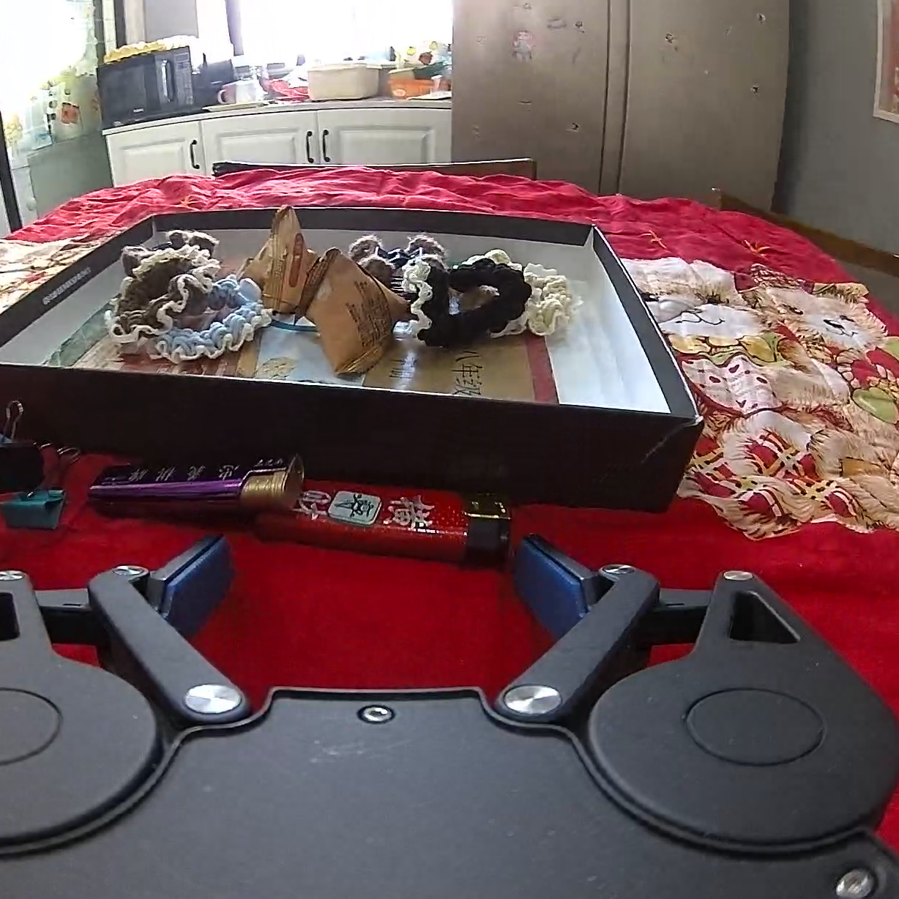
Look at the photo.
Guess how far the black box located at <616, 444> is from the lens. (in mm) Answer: Estimated at 157 millimetres.
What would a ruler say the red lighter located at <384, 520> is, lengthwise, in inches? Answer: I'd put the red lighter located at <384, 520> at 2.7 inches.
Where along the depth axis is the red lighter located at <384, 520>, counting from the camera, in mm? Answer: Around 164 millimetres.
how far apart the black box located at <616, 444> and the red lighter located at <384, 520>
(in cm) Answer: roughly 7.6 centimetres
